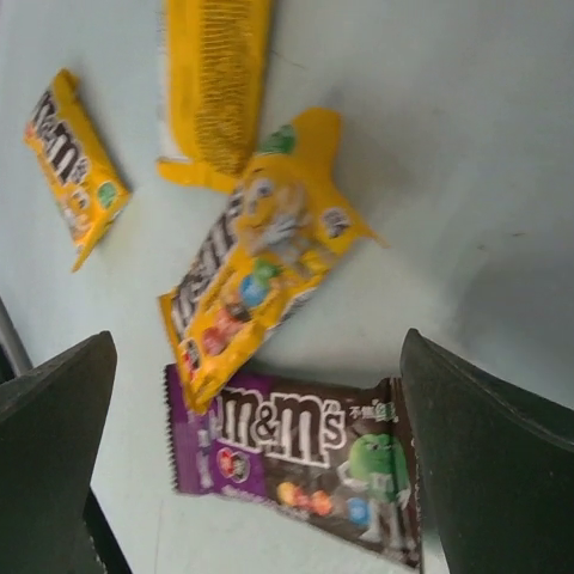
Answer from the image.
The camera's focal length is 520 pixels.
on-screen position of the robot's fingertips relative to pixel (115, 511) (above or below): above
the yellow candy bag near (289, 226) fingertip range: 4 cm
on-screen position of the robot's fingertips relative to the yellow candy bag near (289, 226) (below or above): below
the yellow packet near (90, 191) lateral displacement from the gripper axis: 10 cm to the left
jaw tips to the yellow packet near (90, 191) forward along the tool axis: 16 cm
